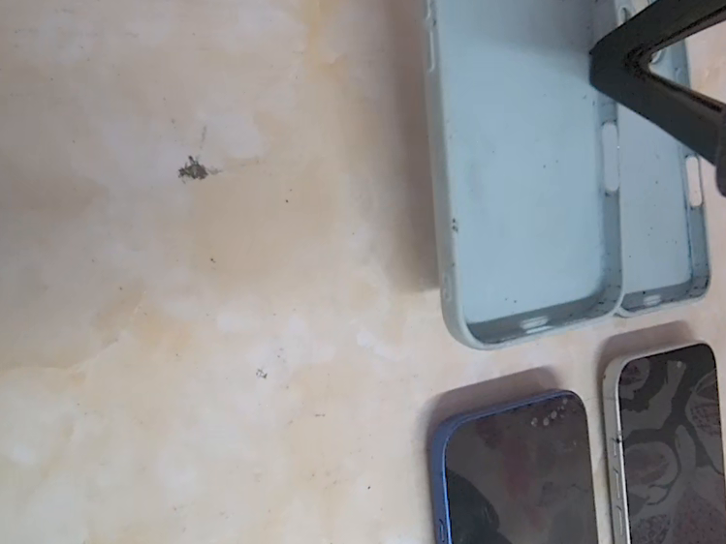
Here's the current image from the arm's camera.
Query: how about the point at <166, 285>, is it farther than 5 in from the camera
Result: Yes
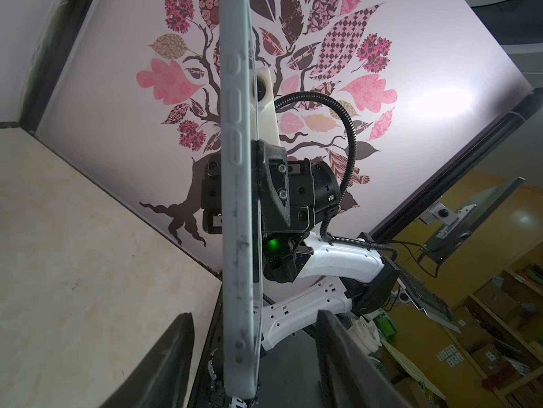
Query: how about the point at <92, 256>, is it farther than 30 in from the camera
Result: No
